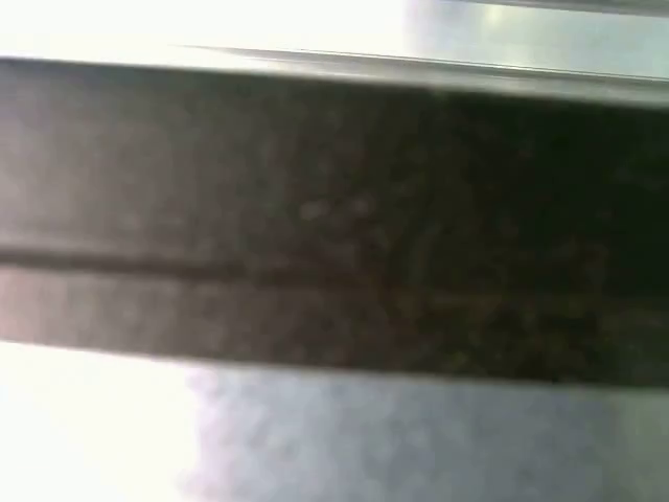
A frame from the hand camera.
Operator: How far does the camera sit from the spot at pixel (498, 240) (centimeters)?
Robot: I'd estimate 18 cm.
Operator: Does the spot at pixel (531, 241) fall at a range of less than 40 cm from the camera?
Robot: Yes.
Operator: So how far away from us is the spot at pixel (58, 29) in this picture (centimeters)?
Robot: Around 19 cm.
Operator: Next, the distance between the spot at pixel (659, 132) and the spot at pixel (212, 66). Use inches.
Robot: That's roughly 8 in.
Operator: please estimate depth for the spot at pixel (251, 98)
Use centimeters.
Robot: I'd estimate 19 cm.
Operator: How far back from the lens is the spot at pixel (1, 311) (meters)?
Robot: It's about 0.17 m away.
